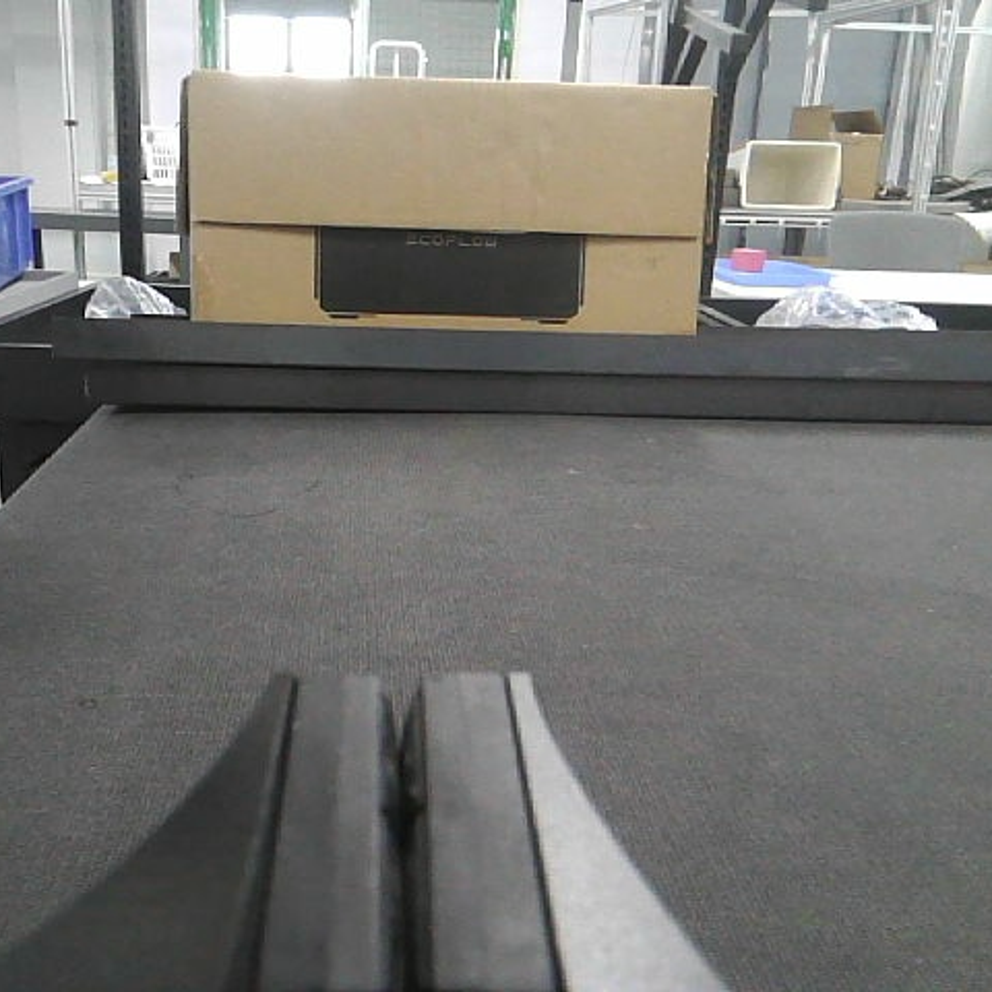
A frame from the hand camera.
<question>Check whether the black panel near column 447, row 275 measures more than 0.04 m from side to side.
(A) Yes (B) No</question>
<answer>A</answer>
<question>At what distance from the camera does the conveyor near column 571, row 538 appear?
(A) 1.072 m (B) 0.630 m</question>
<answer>B</answer>
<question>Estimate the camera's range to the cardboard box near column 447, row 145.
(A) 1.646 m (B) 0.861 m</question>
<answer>B</answer>
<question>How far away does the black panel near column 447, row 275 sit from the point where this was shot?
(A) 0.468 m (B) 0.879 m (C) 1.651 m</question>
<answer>B</answer>
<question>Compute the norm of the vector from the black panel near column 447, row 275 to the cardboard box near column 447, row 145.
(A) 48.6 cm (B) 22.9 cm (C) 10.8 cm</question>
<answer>C</answer>
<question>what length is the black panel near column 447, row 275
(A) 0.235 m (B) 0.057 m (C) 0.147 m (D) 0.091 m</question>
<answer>A</answer>
